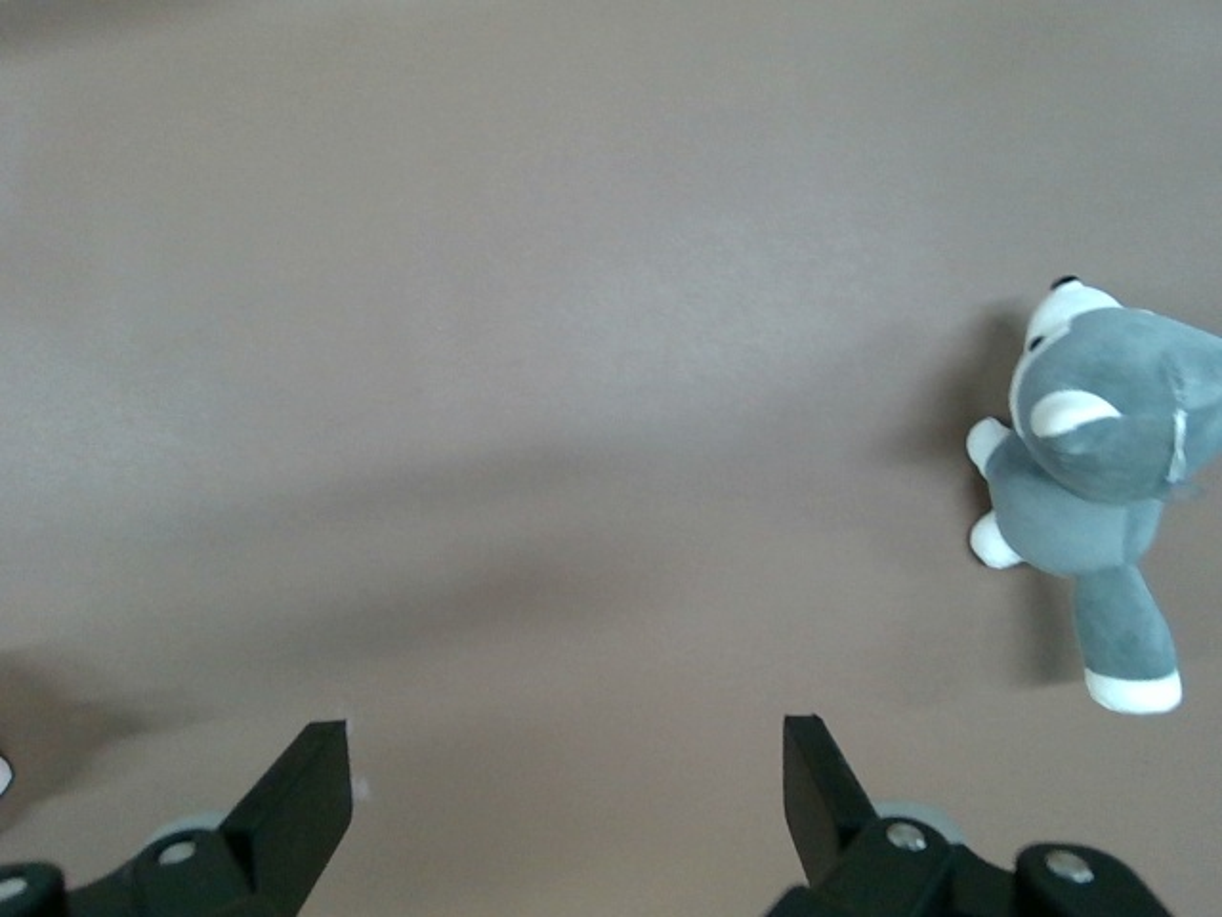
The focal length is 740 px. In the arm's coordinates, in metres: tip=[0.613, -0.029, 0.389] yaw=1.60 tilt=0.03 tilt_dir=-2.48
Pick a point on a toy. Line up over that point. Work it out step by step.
Toy: pixel (1117, 386)
Spot straight below the gripper: (605, 493)
Offset right in the image ~ 0.282 m
Offset up in the image ~ 0.074 m
Image right, in the arm's axes = (cos(yaw), sin(yaw)) = (cos(1.60), sin(1.60)) = (-0.029, 1.000)
Image up, in the arm's axes = (-sin(yaw), cos(yaw)) = (-1.000, -0.029)
Move = offset right * image right + offset up * image up = 0.282 * (-0.029, 1.000) + 0.074 * (-1.000, -0.029) = (-0.082, 0.280) m
Goal = tip + move = (0.613, -0.029) + (-0.082, 0.280) = (0.531, 0.251) m
Length of the move = sqrt((-0.082)**2 + 0.280**2) = 0.292 m
Lined up already (within 0.02 m)? 0.292 >= 0.02, so no
